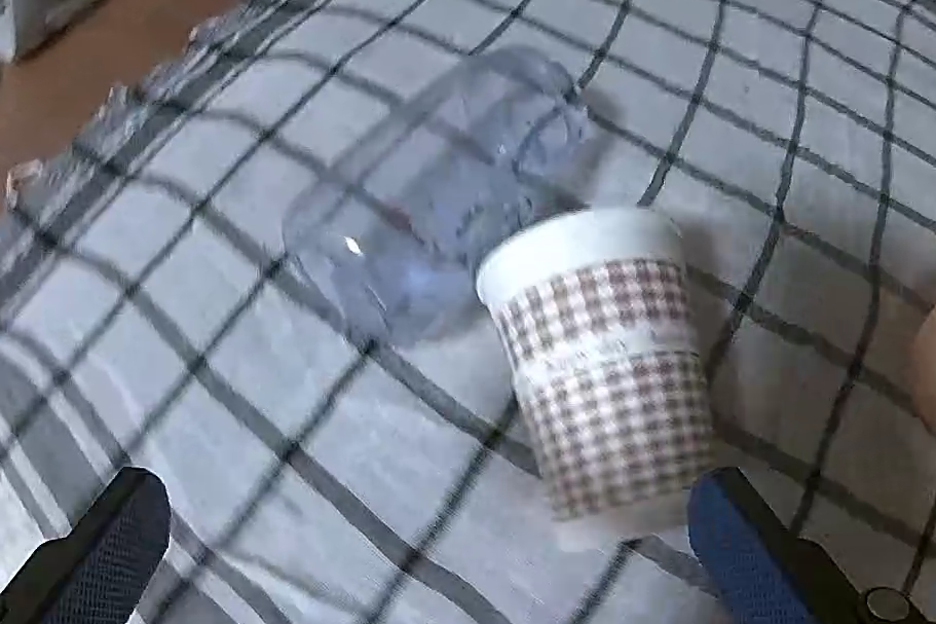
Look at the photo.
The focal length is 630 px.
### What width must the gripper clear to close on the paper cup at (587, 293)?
2.2 inches.

